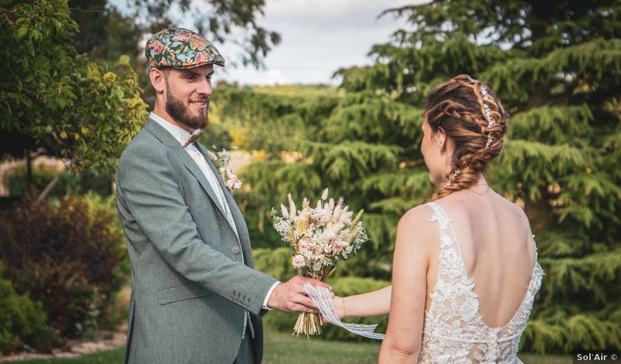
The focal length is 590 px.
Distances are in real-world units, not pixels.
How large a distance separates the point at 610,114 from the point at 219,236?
34.4 ft

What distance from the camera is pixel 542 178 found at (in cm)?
1061

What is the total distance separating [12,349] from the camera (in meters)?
8.20

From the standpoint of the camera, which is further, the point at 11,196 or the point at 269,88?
the point at 269,88

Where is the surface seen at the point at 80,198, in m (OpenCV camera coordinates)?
(-5.05, 0.35, 12.95)

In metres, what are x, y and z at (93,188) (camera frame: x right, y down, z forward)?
(-7.80, 0.25, 21.23)

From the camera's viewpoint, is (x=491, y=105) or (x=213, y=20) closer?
(x=491, y=105)

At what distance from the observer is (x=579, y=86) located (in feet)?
37.0

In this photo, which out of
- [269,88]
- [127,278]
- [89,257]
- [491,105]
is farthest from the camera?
[269,88]

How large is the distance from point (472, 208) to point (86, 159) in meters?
3.19

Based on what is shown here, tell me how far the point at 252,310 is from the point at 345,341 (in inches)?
382

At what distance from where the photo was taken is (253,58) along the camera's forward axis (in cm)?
1614

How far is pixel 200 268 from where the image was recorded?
2.67 meters

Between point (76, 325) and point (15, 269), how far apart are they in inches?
58.0

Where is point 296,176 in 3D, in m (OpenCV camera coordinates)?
(-0.27, -0.11, 11.61)

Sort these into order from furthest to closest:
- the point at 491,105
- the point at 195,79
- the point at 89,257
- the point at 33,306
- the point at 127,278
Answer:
the point at 127,278 > the point at 89,257 > the point at 33,306 > the point at 195,79 > the point at 491,105

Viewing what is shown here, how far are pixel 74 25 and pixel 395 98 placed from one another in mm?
8589

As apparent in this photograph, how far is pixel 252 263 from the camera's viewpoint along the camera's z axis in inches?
124

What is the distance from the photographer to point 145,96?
1452 cm

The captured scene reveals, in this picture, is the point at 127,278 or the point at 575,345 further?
the point at 127,278

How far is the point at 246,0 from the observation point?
50.8 feet

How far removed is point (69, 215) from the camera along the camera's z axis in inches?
432

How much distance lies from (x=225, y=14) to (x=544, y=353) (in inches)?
443
